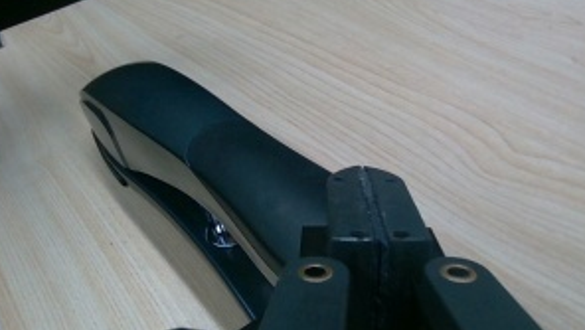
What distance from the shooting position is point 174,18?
1.367ft

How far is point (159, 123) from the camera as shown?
0.630 feet

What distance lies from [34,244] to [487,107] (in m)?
0.272

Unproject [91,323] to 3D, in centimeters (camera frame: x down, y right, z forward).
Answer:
(7.1, -9.0, 19.8)

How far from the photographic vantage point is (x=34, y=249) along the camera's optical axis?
0.234 meters

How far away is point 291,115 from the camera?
28.5 centimetres

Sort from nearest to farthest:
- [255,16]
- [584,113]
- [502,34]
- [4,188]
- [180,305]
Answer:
[180,305] → [584,113] → [4,188] → [502,34] → [255,16]

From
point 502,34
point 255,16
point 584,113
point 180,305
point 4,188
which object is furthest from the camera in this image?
point 255,16

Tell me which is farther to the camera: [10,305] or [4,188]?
[4,188]

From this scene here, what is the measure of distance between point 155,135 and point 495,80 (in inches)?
8.70

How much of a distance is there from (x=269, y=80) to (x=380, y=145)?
0.108 m

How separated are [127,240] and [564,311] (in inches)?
8.19

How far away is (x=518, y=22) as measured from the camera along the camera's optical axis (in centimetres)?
33.0

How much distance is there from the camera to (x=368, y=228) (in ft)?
0.227

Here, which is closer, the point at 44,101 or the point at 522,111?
the point at 522,111

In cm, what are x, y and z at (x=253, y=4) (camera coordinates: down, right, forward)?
(-15.2, -3.6, 41.5)

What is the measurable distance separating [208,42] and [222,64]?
0.040 meters

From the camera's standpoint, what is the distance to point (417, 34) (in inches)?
13.25

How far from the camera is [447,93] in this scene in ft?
0.915

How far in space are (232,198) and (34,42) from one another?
0.362m

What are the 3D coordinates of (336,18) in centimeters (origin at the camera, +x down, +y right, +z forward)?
(-12.7, 3.9, 37.4)

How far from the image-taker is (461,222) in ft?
0.673

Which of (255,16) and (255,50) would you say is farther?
(255,16)
